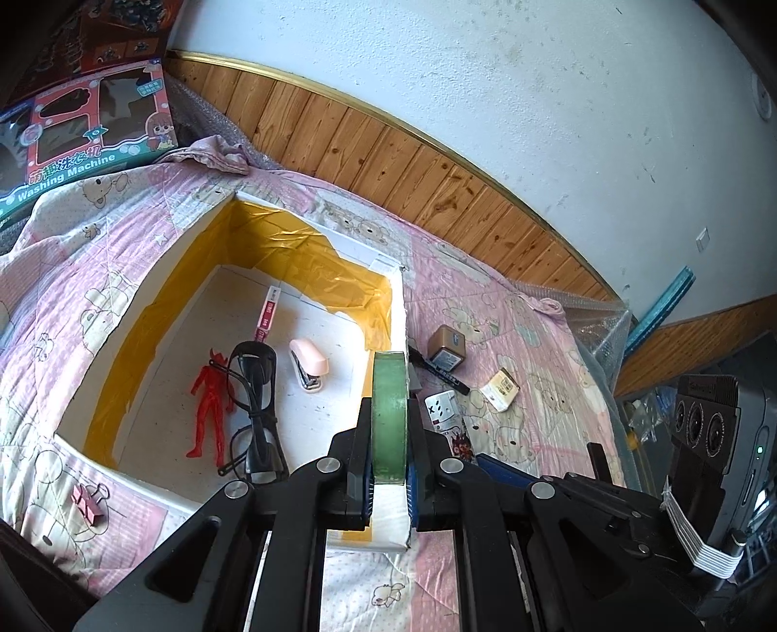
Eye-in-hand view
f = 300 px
[request] How wide is the green tape roll, for grasping purposes (centimetres)?
[reply] 1.1
